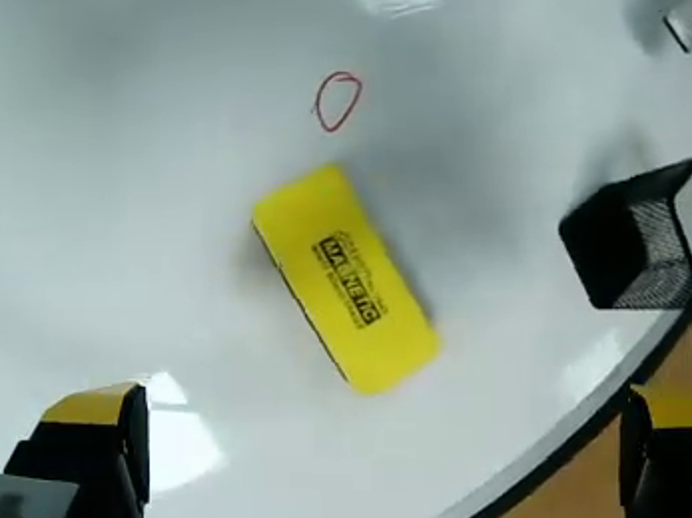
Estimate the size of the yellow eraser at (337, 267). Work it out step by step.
True size ≈ 10.9 cm
Endpoints: (290, 184), (402, 380)
Apparent size = √((402 − 290)² + (380 − 184)²) = 226 px
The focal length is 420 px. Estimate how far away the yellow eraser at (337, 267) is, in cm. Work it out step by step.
Distance from the camera = focal length × true size / apparent size = 420 × 10.9 / 226 = 20.3 cm
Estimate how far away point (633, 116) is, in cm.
31.1
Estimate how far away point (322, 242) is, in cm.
19.4
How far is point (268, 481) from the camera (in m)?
0.189
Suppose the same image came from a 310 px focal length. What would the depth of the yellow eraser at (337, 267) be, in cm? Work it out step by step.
Distance from the camera = focal length × true size / apparent size = 310 × 10.9 / 226 = 15.0 cm
